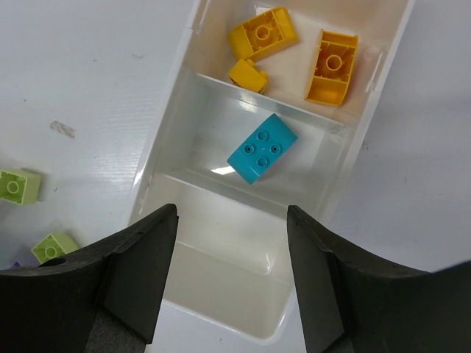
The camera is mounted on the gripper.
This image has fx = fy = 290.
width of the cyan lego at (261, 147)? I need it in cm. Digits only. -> 3
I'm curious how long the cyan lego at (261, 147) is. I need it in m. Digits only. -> 0.06
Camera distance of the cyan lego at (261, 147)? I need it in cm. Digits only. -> 25
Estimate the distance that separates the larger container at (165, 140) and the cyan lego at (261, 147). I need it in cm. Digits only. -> 8
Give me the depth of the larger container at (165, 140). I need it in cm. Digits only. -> 23
